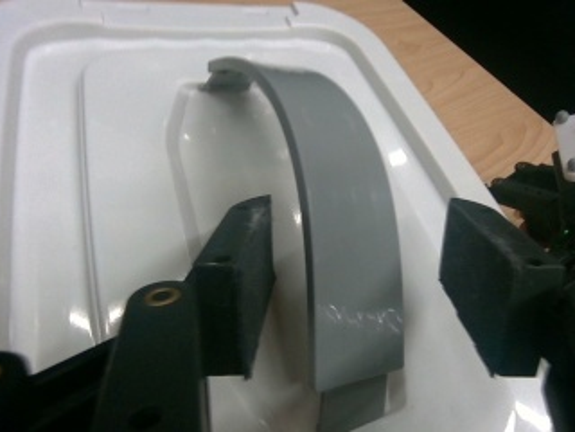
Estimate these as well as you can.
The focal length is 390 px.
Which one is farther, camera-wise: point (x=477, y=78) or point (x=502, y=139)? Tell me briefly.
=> Point (x=477, y=78), it's more distant.
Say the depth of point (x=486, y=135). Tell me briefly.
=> I'd estimate 39.8 cm.
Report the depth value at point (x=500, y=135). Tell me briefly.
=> It's 40.3 cm away.
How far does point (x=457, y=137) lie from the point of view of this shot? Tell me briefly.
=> Estimated at 38.5 cm.
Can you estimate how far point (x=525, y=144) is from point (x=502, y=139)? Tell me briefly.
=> Approximately 2.9 cm.
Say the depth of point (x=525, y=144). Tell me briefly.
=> I'd estimate 40.2 cm.
